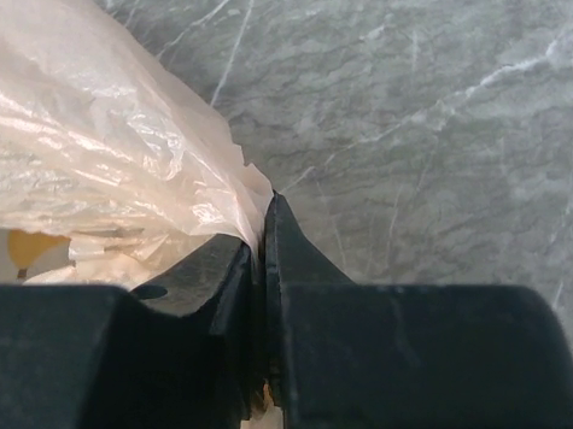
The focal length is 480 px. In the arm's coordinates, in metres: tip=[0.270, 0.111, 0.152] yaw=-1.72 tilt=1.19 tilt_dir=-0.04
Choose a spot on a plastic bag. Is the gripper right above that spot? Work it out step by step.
Plastic bag: pixel (94, 107)
Spot straight below the gripper: (265, 205)
Error right in the image ≈ -0.042 m
Error up in the image ≈ 0.026 m
Image right, in the arm's axes = (cos(yaw), sin(yaw)) = (cos(-1.72), sin(-1.72)) = (-0.149, -0.989)
Image up, in the arm's axes = (-sin(yaw), cos(yaw)) = (0.989, -0.149)
Move = error right × image right + error up × image up = -0.042 × (-0.149, -0.989) + 0.026 × (0.989, -0.149) = (0.032, 0.038) m
Goal = tip + move = (0.270, 0.111) + (0.032, 0.038) = (0.302, 0.149) m
Length of the move = √(0.032² + 0.038²) = 0.050 m
Lined up (within 0.02 m)? 0.050 ≥ 0.02, so no
